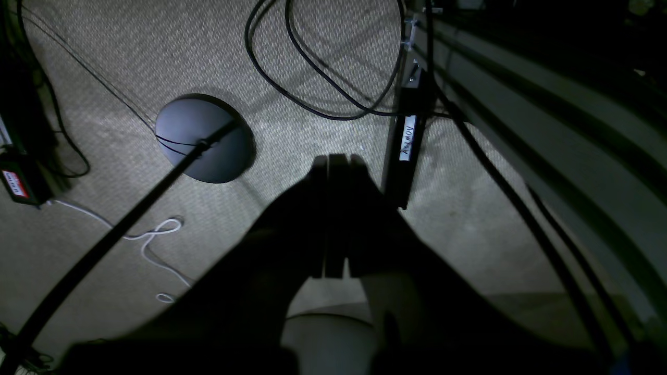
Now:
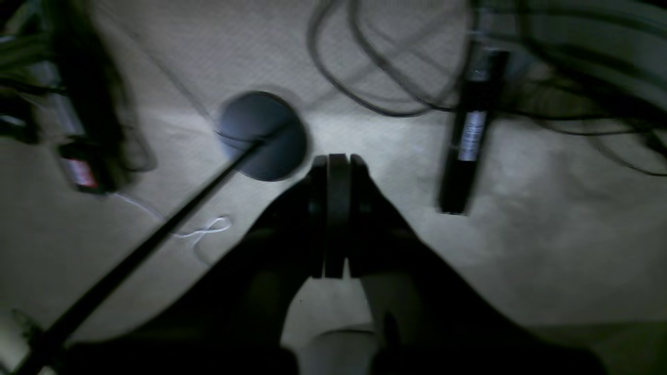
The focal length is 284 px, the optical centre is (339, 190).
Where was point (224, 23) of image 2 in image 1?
[155, 24]
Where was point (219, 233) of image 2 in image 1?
[170, 233]
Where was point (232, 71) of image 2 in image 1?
[169, 73]
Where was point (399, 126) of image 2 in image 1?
[341, 129]
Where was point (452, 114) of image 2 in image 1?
[392, 118]
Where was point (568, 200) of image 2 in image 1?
[493, 192]
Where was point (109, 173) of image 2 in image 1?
[45, 181]
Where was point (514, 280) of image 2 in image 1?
[453, 262]
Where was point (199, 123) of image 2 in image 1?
[135, 125]
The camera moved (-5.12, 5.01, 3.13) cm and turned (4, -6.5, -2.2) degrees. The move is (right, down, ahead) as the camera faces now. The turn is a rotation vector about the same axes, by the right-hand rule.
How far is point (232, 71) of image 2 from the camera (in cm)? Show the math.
In image 1: (169, 73)
Lens distortion: small
Without the rotation = (169, 73) rotated by (-4, 6.5, 2.2) degrees = (218, 96)
Shift in y = 96 - 71 = 25 px
Pixels from centre = 96 - 190 = -94 px
Depth = (focal length * move down - pixels from centre * move ahead) / shift = (284 * 5.01 - (-94) * 3.13) / 25 = (1422.84 - (-294.22)) / 25 = 1717.06 / 25 = 68.7 cm
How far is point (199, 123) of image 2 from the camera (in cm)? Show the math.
In image 1: (135, 125)
Lens distortion: small
Without the rotation = (135, 125) rotated by (-4, 6.5, 2.2) degrees = (185, 143)
Shift in y = 143 - 123 = 20 px
Pixels from centre = 143 - 190 = -47 px
Depth = (focal length * move down - pixels from centre * move ahead) / shift = (284 * 5.01 - (-47) * 3.13) / 20 = (1422.84 - (-147.11)) / 20 = 1569.95 / 20 = 78.5 cm
